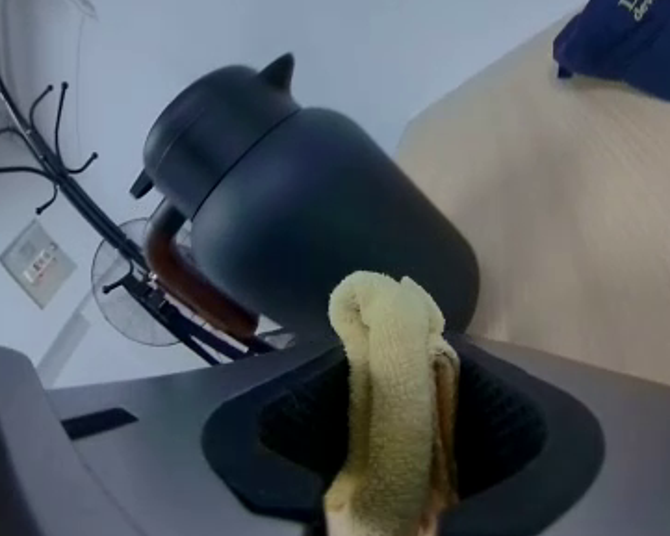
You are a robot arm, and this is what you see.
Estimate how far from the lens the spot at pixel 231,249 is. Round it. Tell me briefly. Approximately 0.14 m.
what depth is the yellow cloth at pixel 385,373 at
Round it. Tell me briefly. Looks like 0.08 m.
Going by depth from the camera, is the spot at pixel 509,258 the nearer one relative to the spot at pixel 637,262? no
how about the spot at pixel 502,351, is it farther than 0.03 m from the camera yes
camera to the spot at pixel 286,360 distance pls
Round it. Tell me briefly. Roughly 0.09 m.
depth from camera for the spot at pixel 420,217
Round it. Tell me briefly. It's about 0.15 m away.
